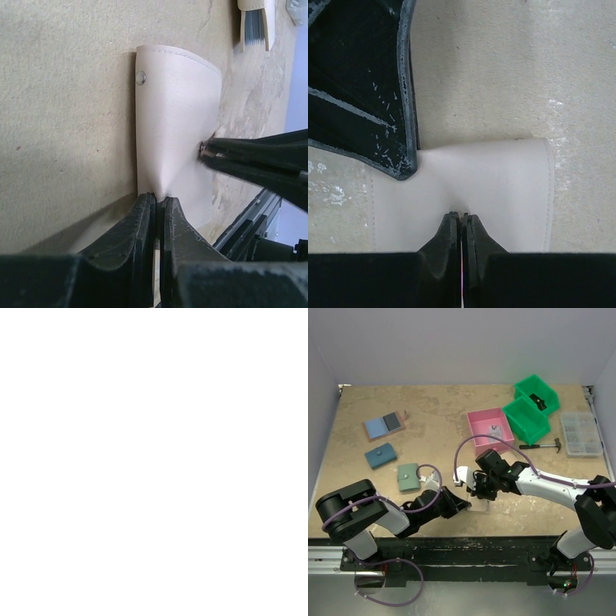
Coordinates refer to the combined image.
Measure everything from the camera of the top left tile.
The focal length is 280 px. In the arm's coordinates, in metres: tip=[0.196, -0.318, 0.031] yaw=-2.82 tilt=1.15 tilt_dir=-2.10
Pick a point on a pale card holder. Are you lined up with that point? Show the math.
Pale card holder: pixel (177, 129)
Spot straight below the gripper: (160, 201)
Error right in the picture ≈ 0.015 m
Error up in the picture ≈ 0.037 m
Picture right, in the arm's axes = (cos(yaw), sin(yaw)) = (cos(-2.82), sin(-2.82)) = (-0.949, -0.316)
Picture up, in the arm's axes = (-sin(yaw), cos(yaw)) = (0.316, -0.949)
Move = error right × picture right + error up × picture up = 0.015 × (-0.949, -0.316) + 0.037 × (0.316, -0.949) = (-0.003, -0.040) m
Target = tip + move = (0.196, -0.318) + (-0.003, -0.040) = (0.193, -0.358) m
Length of the move = √((-0.003)² + (-0.040)²) = 0.040 m
Lined up (within 0.02 m)? 0.040 ≥ 0.02, so no
